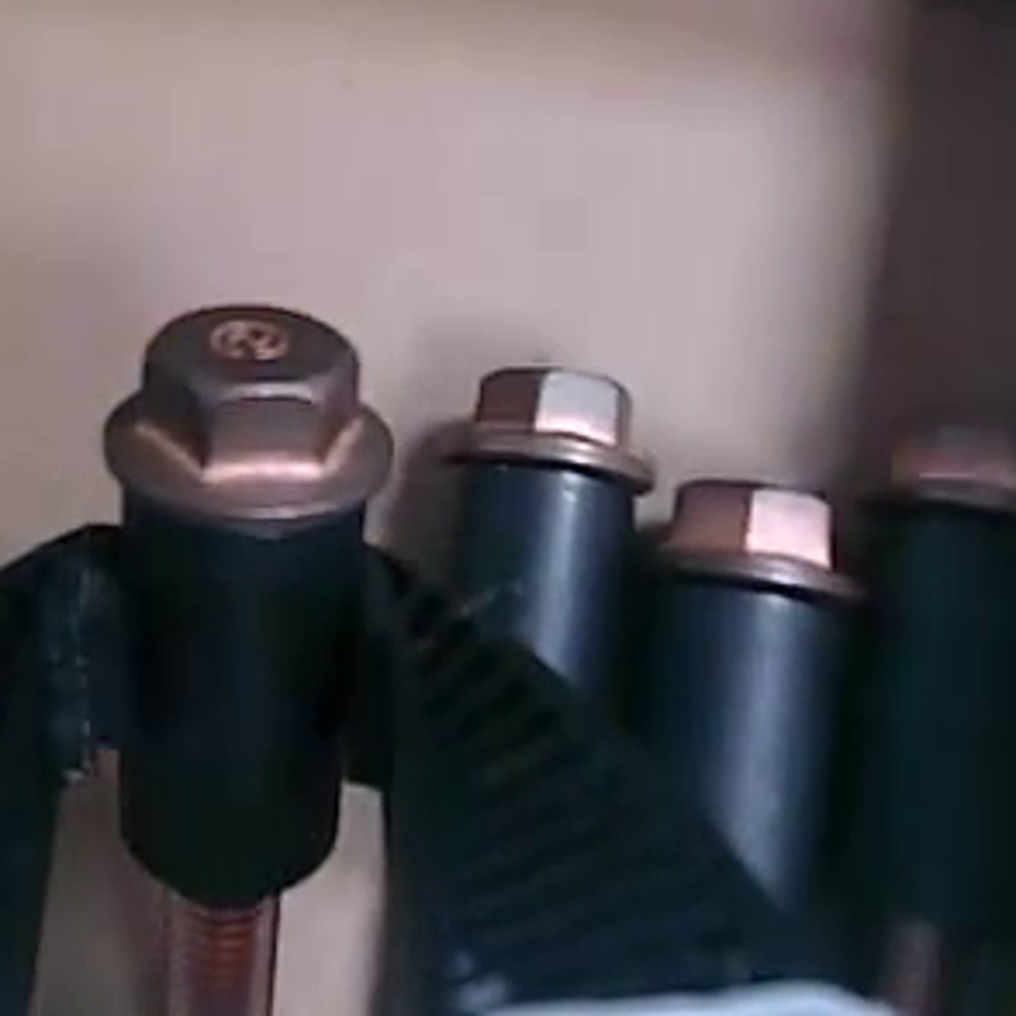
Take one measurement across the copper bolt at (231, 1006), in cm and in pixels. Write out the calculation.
Physical span ≈ 1.0 cm
Edges: (164, 1004), (271, 1008)
Span in the image = √((271 − 164)² + (1008 − 1004)²) = 107 px
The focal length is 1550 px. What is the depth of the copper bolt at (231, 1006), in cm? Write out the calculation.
Distance = focal length × physical span ÷ span in the image = 1550 × 1.0 ÷ 107 = 14.5 cm
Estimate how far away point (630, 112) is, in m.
0.193
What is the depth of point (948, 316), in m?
0.180
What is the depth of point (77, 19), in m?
0.206
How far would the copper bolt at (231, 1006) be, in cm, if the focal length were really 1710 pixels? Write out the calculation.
Distance = focal length × physical span ÷ span in the image = 1710 × 1.0 ÷ 107 = 16.0 cm
